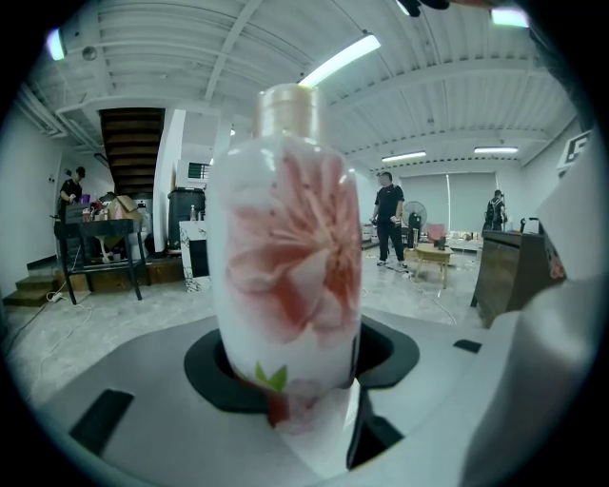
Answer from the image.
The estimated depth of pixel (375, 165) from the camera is 471 cm.
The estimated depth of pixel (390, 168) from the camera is 472 cm.
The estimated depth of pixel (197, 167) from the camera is 572 cm.
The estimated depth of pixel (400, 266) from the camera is 233 cm.
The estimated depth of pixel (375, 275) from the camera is 203 cm.
